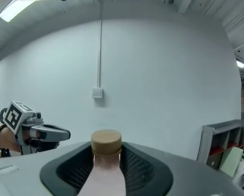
**Question:** Estimate the distance between the camera and pixel (26, 56). Give it in inches. Use a full sentence.
**Answer:** The camera sees pixel (26, 56) at a depth of 33.0 inches.

**Question:** camera to pixel (176, 37) distance pls
Give it in inches. Use a full sentence.
**Answer:** The range from the camera to pixel (176, 37) is 32.8 inches.

**Question:** Along the viewing direction, how far away is pixel (112, 15) (inches)? Use a full sentence.
**Answer:** The camera is separated from pixel (112, 15) by 33.6 inches.

**Question:** Between pixel (113, 70) and pixel (73, 65), what's the distance (inches)? Use a full sentence.
**Answer:** A string stretched from pixel (113, 70) to pixel (73, 65) would measure 16.8 inches.

**Question:** Give an estimate of the distance between pixel (112, 93) and pixel (176, 37). Give it in inches. Use a full sentence.
**Answer:** distance from pixel (112, 93) to pixel (176, 37) is roughly 36.5 inches

